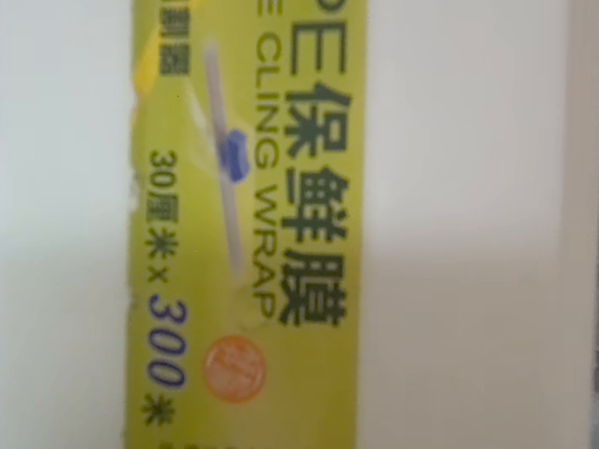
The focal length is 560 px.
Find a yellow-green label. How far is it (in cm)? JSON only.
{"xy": [246, 235], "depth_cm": 6.3}
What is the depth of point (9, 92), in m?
0.07
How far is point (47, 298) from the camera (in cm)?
6.8
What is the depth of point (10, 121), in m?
0.07
